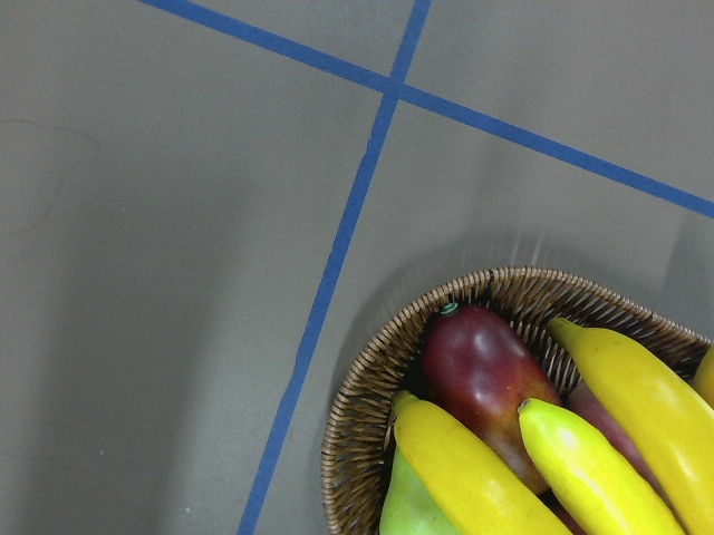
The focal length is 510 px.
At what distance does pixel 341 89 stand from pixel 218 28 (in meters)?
0.082

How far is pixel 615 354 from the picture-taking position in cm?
27.0

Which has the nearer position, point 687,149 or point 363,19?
point 363,19

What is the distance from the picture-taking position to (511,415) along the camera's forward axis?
277 mm

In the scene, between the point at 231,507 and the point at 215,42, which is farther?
the point at 231,507

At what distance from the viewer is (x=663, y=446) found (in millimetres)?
248

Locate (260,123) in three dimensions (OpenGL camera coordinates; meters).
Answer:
(-0.059, 0.087, -0.314)

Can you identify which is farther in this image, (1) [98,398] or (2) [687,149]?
(2) [687,149]

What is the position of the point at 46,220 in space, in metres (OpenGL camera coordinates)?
(-0.184, 0.027, -0.303)

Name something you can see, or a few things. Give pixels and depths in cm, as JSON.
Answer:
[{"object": "dark red fruit", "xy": [480, 373], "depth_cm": 28.0}, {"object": "green fruit", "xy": [407, 507], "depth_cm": 27.6}]

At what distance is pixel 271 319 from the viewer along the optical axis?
0.324 m

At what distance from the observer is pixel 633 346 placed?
271 millimetres

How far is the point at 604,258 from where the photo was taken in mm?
349

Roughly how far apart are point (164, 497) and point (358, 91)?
282mm

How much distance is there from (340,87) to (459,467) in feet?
0.747

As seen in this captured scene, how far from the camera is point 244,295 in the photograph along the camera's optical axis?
1.053 feet

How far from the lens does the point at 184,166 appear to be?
311 millimetres

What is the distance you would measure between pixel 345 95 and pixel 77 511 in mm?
307
